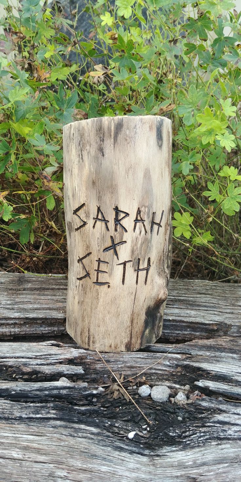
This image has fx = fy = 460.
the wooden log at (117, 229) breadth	135 millimetres
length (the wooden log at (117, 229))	307 millimetres
